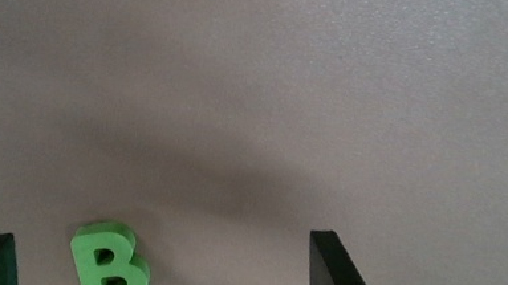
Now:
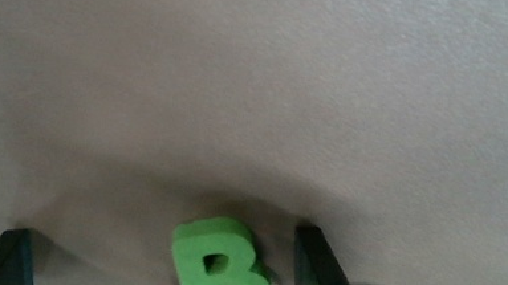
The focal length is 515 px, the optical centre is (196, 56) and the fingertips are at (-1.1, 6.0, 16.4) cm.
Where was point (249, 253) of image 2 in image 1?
[128, 249]
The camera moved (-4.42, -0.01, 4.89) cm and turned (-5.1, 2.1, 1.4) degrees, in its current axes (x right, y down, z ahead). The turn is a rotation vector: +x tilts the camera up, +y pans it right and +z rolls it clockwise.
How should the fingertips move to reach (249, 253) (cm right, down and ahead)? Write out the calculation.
In image 1: (128, 249)
Lens distortion: small
With the camera's turn undone = (128, 249) rotated by (5.1, -2.1, -1.4) degrees = (115, 201)
Shift in x = 115 − 249 = -134 px
Pixels from centre = 115 − 196 = -81 px
Depth = (focal length × move right − pixels from centre × move ahead) / shift = (515 × (-4.42) − (-81) × 4.89) / (-134) = (-2276.3 − (-396.09)) / (-134) = -1880.21 / (-134) = 14.0 cm
Right of the camera = (x − centre x) × depth / focal length = (249 − 196) × 14.0 / 515 = 1.4 cm
Down from the camera = (y − centre y) × depth / focal length = (253 − 56) × 14.0 / 515 = 5.4 cm
From the fingertips = (right, down, depth) − fingertips = (1.4, 5.4, 14.0) − (-1.1, 6.0, 16.4) = (2.5, -0.6, -2.4) cm
Between the fingers? maybe
